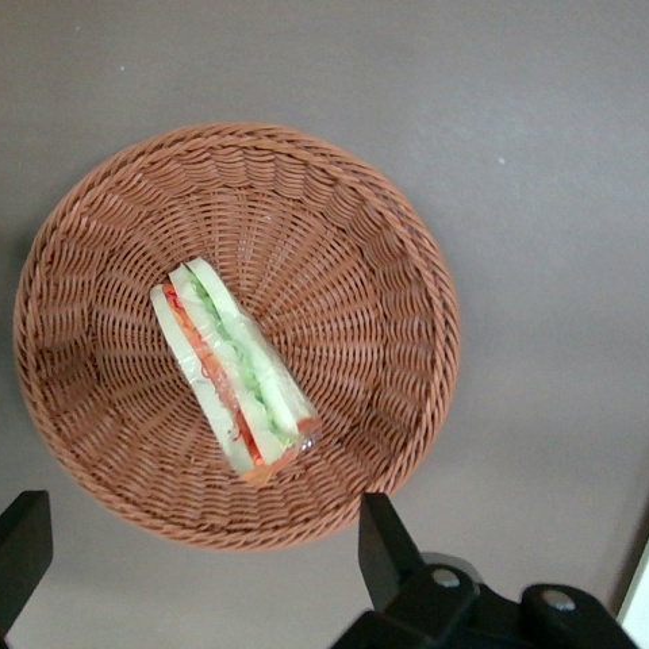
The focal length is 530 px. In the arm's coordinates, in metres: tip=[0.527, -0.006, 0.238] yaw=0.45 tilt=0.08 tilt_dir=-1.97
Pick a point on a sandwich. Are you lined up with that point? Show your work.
Sandwich: pixel (261, 418)
Where the gripper would land: (241, 366)
Offset right in the picture ≈ 0.012 m
Offset up in the picture ≈ -0.024 m
Picture right, in the arm's axes = (cos(yaw), sin(yaw)) = (cos(0.45), sin(0.45)) = (0.900, 0.435)
Picture up, in the arm's axes = (-sin(yaw), cos(yaw)) = (-0.435, 0.900)
Move = offset right · picture right + offset up · picture up = 0.012 · (0.900, 0.435) + (-0.024) · (-0.435, 0.900) = (0.021, -0.016) m
Goal = tip + move = (0.527, -0.006) + (0.021, -0.016) = (0.548, -0.022) m
Length of the move = √(0.021² + (-0.016)²) = 0.026 m
Lined up (within 0.02 m)? 0.026 ≥ 0.02, so no
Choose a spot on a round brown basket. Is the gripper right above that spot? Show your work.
Round brown basket: pixel (308, 235)
Where the gripper would land: (241, 366)
Offset right in the picture ≈ 0.042 m
Offset up in the picture ≈ 0.072 m
Picture right, in the arm's axes = (cos(yaw), sin(yaw)) = (cos(0.45), sin(0.45)) = (0.900, 0.435)
Picture up, in the arm's axes = (-sin(yaw), cos(yaw)) = (-0.435, 0.900)
Move = offset right · picture right + offset up · picture up = 0.042 · (0.900, 0.435) + 0.072 · (-0.435, 0.900) = (0.006, 0.083) m
Goal = tip + move = (0.527, -0.006) + (0.006, 0.083) = (0.533, 0.077) m
Length of the move = √(0.006² + 0.083²) = 0.083 m
Lined up (within 0.02 m)? 0.083 ≥ 0.02, so no
